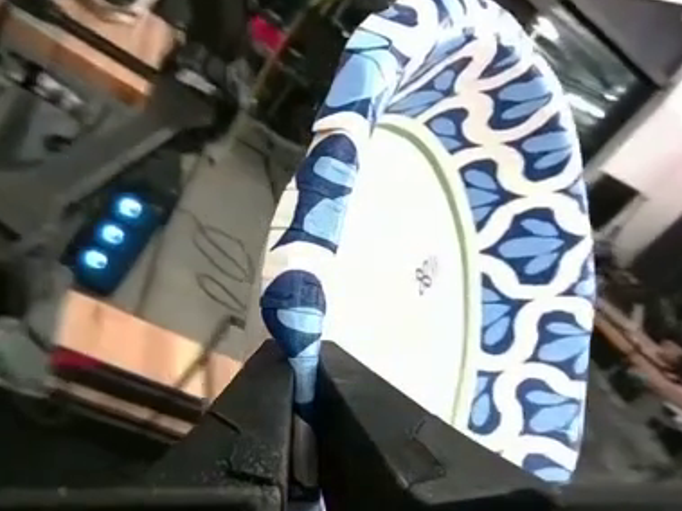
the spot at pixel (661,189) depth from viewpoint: 514.3 cm
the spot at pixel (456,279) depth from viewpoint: 20.3 cm
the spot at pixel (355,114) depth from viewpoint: 11.7 cm
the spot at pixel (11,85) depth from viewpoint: 243.8 cm
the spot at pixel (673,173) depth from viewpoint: 512.8 cm
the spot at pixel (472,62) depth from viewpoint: 17.8 cm
